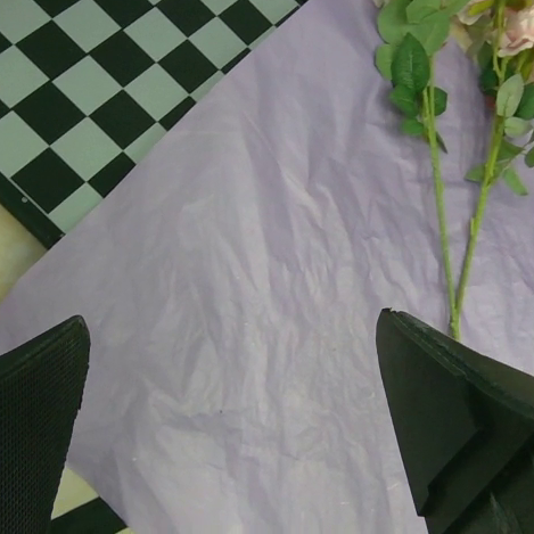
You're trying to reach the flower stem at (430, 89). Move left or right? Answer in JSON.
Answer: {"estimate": "right"}
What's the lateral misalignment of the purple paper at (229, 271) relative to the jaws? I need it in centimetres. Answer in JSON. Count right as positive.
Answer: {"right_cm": -0.7}
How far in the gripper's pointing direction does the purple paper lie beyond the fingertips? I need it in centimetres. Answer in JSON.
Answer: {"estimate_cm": 14.6}
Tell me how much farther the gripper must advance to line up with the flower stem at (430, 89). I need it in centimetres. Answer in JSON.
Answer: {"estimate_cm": 33.0}
